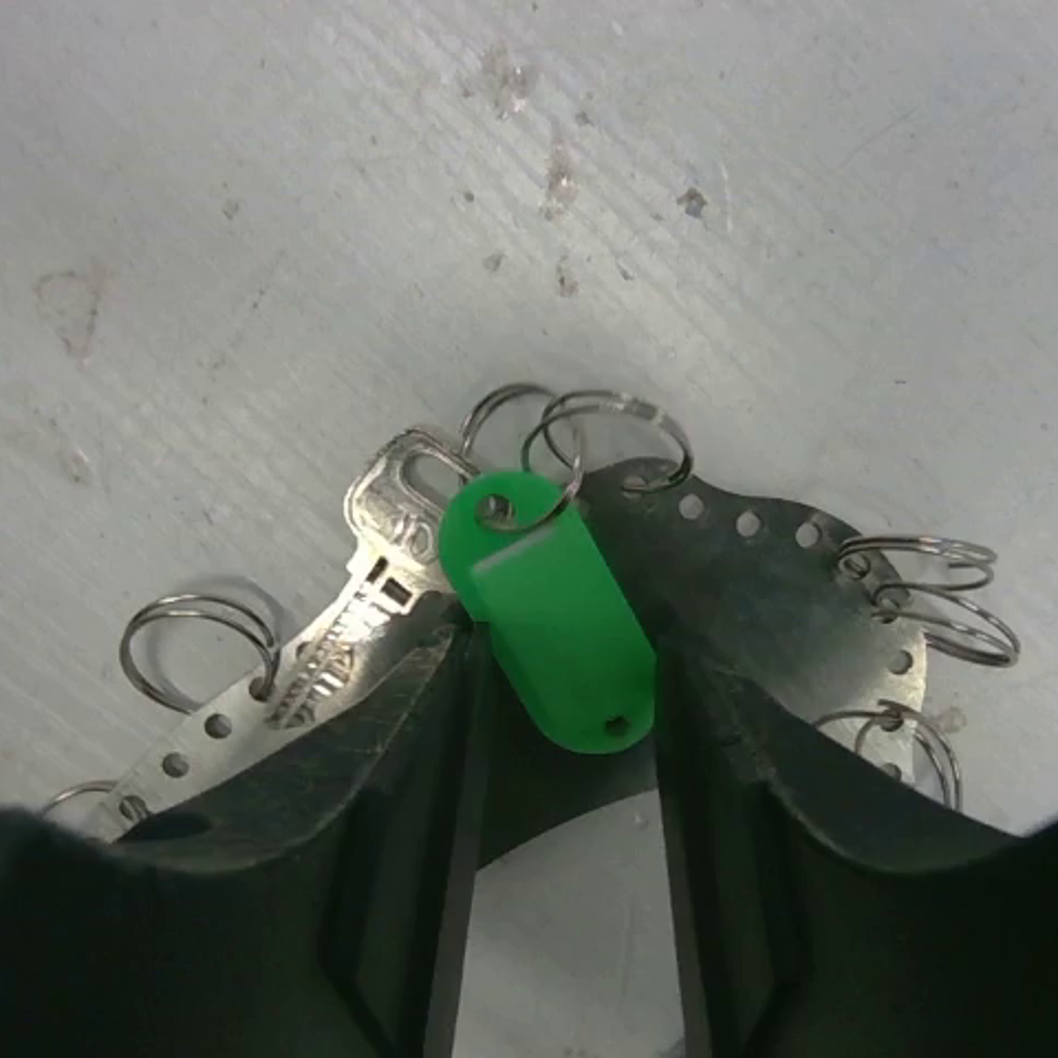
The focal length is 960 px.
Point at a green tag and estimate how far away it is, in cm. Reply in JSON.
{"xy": [536, 585], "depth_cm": 14.0}
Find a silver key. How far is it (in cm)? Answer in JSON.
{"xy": [366, 629], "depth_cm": 15.3}
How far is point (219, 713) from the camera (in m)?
0.15
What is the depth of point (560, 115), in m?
0.14
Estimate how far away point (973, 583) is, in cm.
15.7
